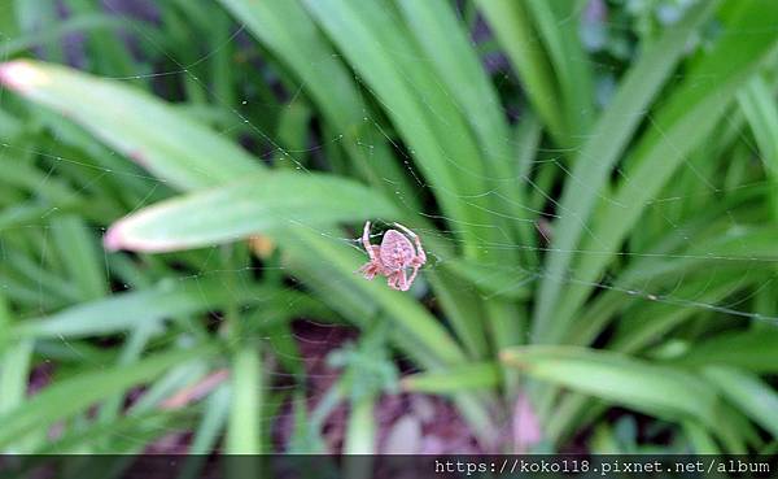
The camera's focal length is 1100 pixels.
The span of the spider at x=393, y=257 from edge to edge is 18 millimetres.
